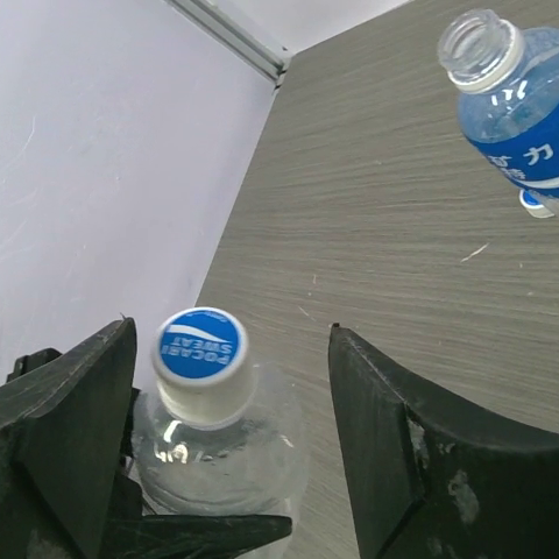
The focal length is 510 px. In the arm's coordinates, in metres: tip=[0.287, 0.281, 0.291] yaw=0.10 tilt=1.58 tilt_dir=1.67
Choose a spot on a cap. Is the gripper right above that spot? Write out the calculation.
Cap: pixel (206, 381)
Spot straight below the gripper: (228, 337)
Error right in the image ≈ -0.005 m
Error up in the image ≈ -0.014 m
Image right, in the arm's axes = (cos(yaw), sin(yaw)) = (cos(0.10), sin(0.10)) = (0.995, 0.100)
Image up, in the arm's axes = (-sin(yaw), cos(yaw)) = (-0.100, 0.995)
Move = error right · image right + error up · image up = -0.005 · (0.995, 0.100) + (-0.014) · (-0.100, 0.995) = (-0.004, -0.014) m
Goal = tip + move = (0.287, 0.281) + (-0.004, -0.014) = (0.283, 0.267) m
Distance to move = √((-0.004)² + (-0.014)²) = 0.015 m
Lined up (within 0.02 m)? 0.015 < 0.02, so yes
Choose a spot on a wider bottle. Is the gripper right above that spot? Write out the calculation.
Wider bottle: pixel (553, 121)
Spot straight below the gripper: (228, 337)
Error right in the image ≈ 0.089 m
Error up in the image ≈ 0.116 m
Image right, in the arm's axes = (cos(yaw), sin(yaw)) = (cos(0.10), sin(0.10)) = (0.995, 0.100)
Image up, in the arm's axes = (-sin(yaw), cos(yaw)) = (-0.100, 0.995)
Move = error right · image right + error up · image up = 0.089 · (0.995, 0.100) + 0.116 · (-0.100, 0.995) = (0.077, 0.124) m
Goal = tip + move = (0.287, 0.281) + (0.077, 0.124) = (0.364, 0.405) m
Distance to move = √(0.077² + 0.124²) = 0.146 m
Lined up (within 0.02 m)? 0.146 ≥ 0.02, so no
